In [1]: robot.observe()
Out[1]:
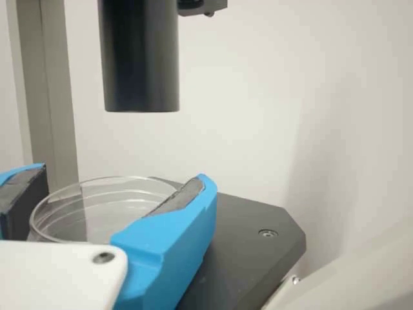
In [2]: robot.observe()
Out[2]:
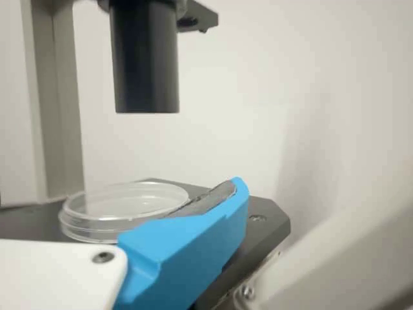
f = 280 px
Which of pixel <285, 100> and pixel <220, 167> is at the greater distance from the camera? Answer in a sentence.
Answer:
Pixel <220, 167>, it's more distant.
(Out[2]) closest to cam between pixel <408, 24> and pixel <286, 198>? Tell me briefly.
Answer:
Should be pixel <408, 24>.
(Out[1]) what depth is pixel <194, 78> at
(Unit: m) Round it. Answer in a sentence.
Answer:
Pixel <194, 78> sits about 0.34 metres away.
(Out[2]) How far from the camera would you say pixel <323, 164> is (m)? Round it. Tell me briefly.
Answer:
0.43 metres, roughly.
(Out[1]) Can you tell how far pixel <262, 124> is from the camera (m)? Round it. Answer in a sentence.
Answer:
It's about 0.31 metres away.
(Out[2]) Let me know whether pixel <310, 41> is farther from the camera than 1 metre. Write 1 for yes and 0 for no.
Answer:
0
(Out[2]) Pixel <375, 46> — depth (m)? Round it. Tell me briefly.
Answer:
Depth: 0.37 metres.
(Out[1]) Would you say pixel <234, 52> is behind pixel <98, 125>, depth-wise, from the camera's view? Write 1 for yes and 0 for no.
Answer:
0
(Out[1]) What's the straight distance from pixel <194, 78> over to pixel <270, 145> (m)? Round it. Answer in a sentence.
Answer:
The distance is about 0.12 metres.
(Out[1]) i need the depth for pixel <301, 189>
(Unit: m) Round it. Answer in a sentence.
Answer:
The depth is 0.31 metres.
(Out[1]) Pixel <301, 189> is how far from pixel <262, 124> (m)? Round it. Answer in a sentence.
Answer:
I'd say 0.08 metres.
